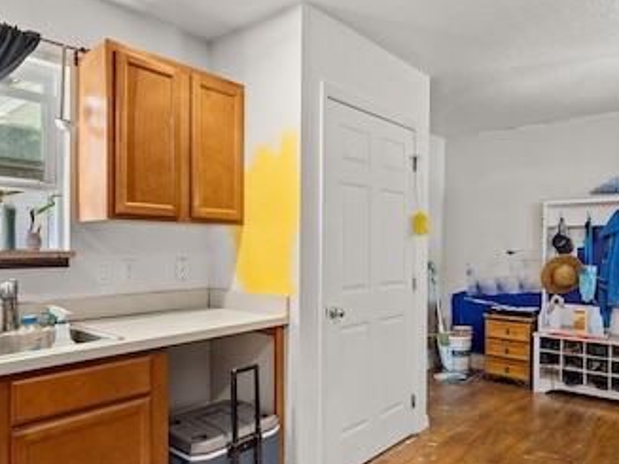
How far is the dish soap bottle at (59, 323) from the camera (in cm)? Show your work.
Edge pixels: (58, 305), (62, 347)
Physical span ≈ 17.2 cm
Apparent span = √((62 − 58)² + (347 − 305)²) = 42 px
Focal length ≈ 500 px
Depth = focal length × physical span / apparent span = 500 × 17.2 / 42 = 204.8 cm
